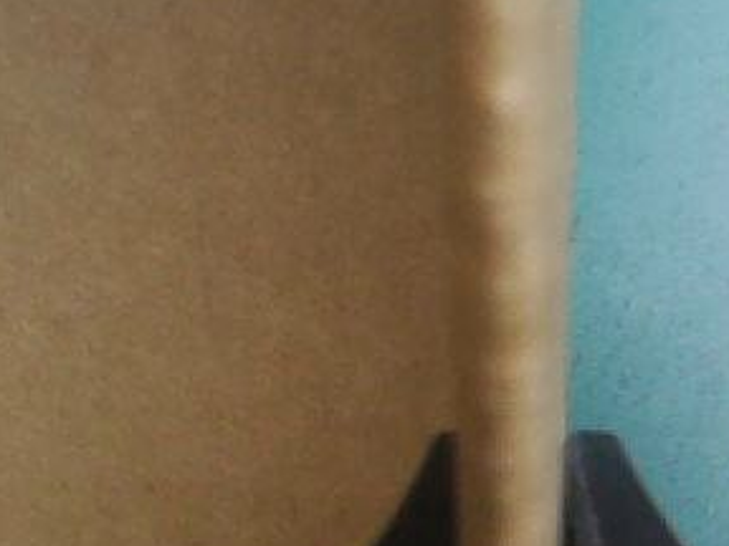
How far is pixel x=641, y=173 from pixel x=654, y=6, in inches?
2.4 in
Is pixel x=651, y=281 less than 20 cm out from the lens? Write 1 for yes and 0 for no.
0
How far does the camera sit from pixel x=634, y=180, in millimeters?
403 mm
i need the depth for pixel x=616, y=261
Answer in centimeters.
39.7 cm
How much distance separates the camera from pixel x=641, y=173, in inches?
15.9 in
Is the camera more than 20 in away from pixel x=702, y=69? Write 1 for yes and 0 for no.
0
